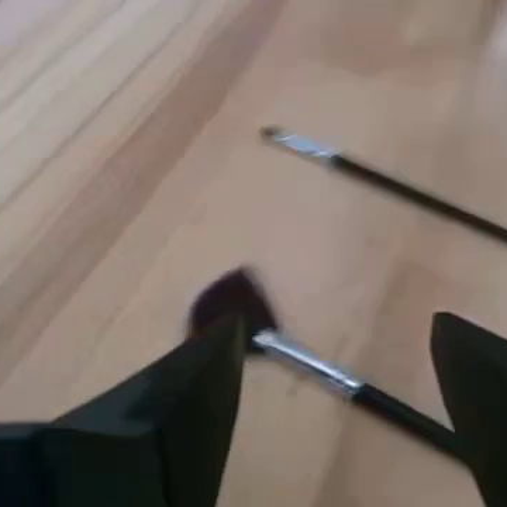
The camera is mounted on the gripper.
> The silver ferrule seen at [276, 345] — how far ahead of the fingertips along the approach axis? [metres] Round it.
Looks like 0.05 metres.
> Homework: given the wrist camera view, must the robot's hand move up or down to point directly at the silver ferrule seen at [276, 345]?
Head down to aim at the silver ferrule seen at [276, 345].
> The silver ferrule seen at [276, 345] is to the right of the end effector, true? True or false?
false
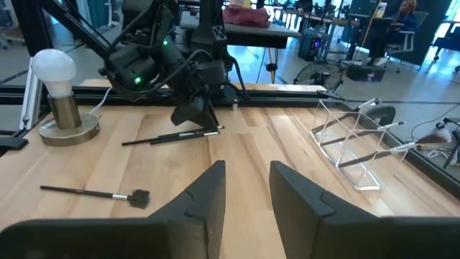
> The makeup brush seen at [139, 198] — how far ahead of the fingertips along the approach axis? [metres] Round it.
Looks like 0.16 metres.
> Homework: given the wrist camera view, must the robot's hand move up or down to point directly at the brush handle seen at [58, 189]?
Head down to aim at the brush handle seen at [58, 189].
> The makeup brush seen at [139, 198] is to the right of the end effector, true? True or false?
false
